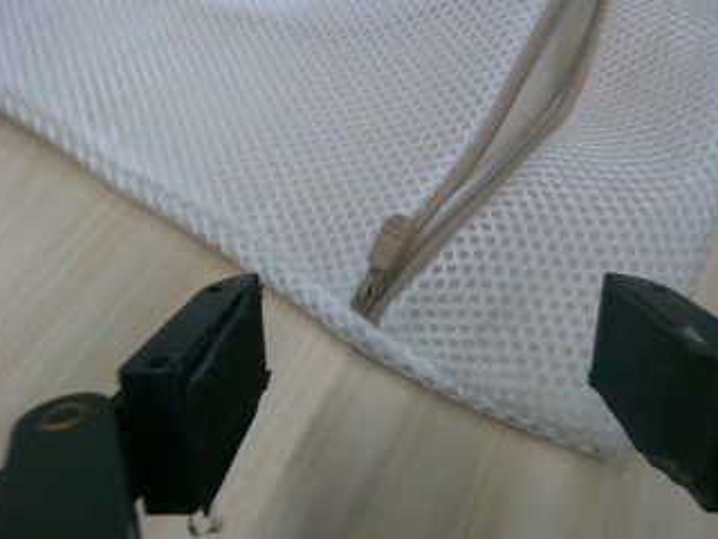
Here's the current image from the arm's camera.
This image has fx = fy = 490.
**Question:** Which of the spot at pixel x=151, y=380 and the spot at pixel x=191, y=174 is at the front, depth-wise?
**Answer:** The spot at pixel x=151, y=380.

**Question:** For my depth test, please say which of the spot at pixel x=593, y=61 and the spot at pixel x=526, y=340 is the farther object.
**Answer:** The spot at pixel x=593, y=61.

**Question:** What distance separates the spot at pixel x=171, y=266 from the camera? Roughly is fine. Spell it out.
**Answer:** Sixteen centimetres.

